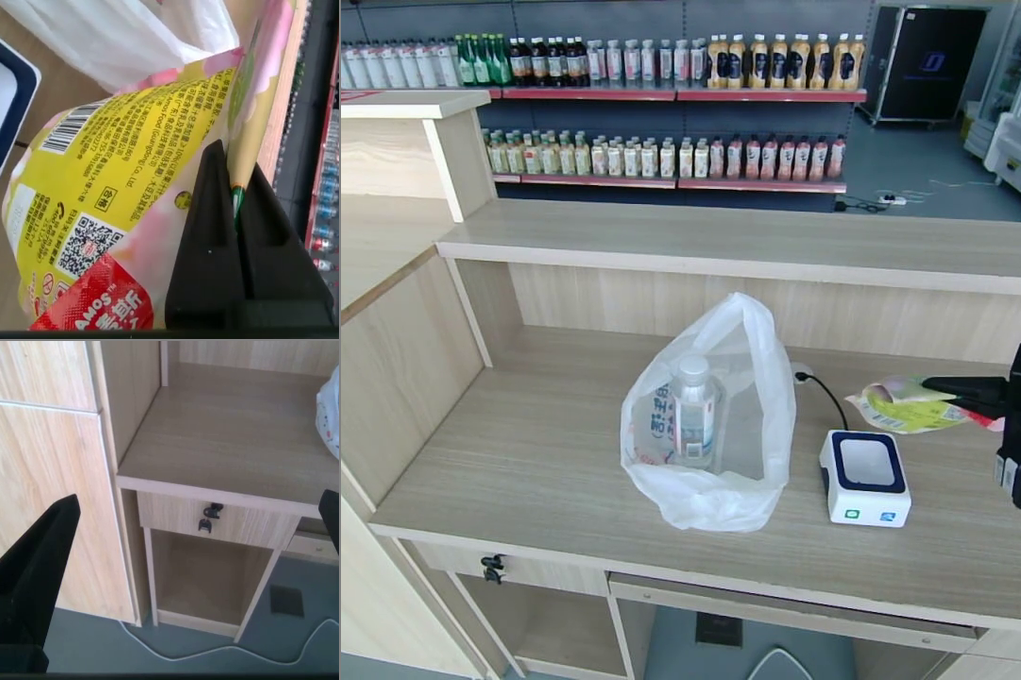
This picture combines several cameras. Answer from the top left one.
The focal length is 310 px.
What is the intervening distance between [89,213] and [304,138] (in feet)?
6.127

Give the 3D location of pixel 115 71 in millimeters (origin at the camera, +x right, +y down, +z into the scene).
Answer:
(-52, -96, 310)

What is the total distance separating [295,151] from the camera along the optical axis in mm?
1776

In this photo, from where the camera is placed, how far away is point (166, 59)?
0.974 feet

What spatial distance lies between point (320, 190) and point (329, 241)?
0.277m

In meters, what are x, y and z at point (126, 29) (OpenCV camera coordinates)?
(-0.035, -0.117, 0.265)

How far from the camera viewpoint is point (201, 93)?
12.4cm

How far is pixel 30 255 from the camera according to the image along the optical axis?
0.128m

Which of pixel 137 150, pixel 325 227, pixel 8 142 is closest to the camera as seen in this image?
pixel 137 150

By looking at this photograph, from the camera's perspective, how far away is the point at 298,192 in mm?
1721

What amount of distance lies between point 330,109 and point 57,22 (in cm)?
179.6

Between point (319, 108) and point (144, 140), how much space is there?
6.343ft

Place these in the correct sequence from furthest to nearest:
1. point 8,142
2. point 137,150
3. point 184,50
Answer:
1. point 184,50
2. point 8,142
3. point 137,150

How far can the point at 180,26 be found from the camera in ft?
1.269

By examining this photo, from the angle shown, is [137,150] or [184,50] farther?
[184,50]

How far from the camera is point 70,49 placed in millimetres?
290

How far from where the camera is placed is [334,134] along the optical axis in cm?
170.9

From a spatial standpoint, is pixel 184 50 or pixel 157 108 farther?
pixel 184 50

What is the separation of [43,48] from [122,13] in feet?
0.368

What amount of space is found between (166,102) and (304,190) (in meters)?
1.771

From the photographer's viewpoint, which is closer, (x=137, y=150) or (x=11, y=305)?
(x=137, y=150)

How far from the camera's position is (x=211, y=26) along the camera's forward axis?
0.353m

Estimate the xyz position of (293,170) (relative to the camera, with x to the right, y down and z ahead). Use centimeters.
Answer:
(72.3, 0.3, 175.4)
